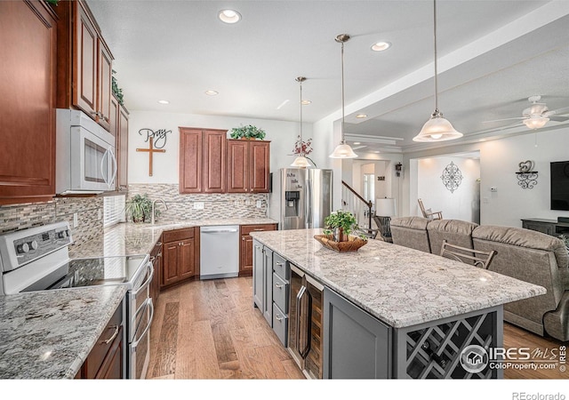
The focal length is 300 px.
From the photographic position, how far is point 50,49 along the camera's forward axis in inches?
57.4

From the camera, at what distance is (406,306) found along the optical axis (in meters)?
1.31

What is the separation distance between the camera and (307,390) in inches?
28.1

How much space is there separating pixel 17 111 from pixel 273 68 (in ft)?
7.60

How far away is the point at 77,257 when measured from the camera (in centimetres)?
216

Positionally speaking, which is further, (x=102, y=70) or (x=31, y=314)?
(x=102, y=70)

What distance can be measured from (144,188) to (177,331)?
259 cm

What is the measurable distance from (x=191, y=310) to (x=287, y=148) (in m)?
3.20

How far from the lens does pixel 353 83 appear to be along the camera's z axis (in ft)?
11.4

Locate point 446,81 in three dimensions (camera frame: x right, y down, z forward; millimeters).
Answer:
(1585, -1160, 2920)

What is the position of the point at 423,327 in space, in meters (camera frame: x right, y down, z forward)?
(0.60, 0.55, 1.28)

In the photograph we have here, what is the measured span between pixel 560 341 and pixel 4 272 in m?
4.02

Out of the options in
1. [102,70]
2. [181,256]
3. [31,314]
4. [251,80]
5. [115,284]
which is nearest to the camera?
[31,314]

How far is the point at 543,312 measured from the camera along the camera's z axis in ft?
8.67

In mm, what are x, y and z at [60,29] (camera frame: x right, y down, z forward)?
(-1141, -869, 1525)

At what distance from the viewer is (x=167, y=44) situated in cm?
258

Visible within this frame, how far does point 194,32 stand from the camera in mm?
2381

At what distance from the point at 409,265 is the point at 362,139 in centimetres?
570

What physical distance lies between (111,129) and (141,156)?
7.79ft

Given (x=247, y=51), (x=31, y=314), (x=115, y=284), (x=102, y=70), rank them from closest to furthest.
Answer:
1. (x=31, y=314)
2. (x=115, y=284)
3. (x=102, y=70)
4. (x=247, y=51)

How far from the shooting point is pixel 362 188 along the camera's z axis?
10.9 meters
